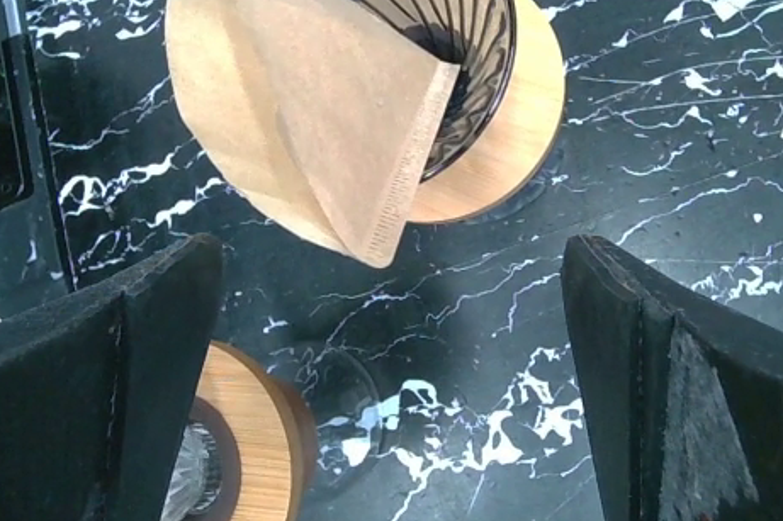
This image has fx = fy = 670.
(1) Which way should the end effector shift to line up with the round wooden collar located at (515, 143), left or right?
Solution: To reach the round wooden collar located at (515, 143), the hand has to go right.
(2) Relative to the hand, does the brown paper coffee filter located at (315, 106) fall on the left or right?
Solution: To grasp the brown paper coffee filter located at (315, 106), the jaws have to slide left.
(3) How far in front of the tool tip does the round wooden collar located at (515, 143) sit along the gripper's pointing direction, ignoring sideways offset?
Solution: To be level with the round wooden collar located at (515, 143), the gripper must still advance 10.6 cm.
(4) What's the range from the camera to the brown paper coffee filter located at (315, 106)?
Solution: Looking through the camera, the brown paper coffee filter located at (315, 106) is about 21.0 cm away.
